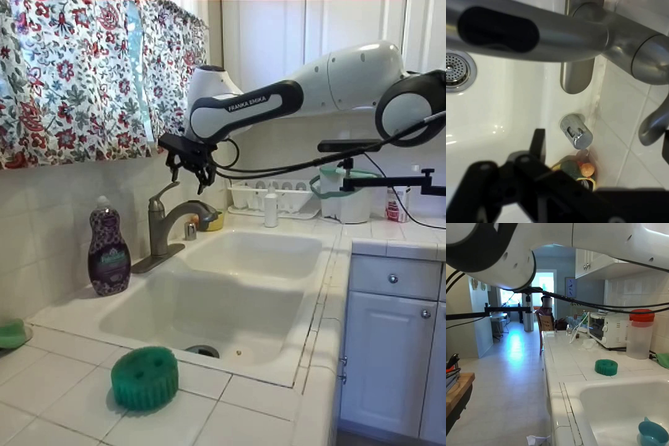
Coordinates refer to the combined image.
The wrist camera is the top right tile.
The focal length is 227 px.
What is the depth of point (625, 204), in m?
0.087
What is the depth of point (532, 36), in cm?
12.5
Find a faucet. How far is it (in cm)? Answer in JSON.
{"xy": [574, 40], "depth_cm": 15.3}
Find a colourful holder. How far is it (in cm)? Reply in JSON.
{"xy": [577, 170], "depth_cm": 50.6}
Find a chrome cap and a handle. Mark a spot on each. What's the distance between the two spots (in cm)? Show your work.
Chrome cap: at (576, 131), depth ≈ 42.7 cm
Handle: at (666, 105), depth ≈ 17.2 cm
Difference across the image ≈ 6.8 cm
Depth difference = 42.7 − 17.2 = 25.5 cm
Distance = √(difference across the image² + depth difference²) = √(6.8² + 25.5²) = 26.4 cm
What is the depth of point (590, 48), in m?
0.174
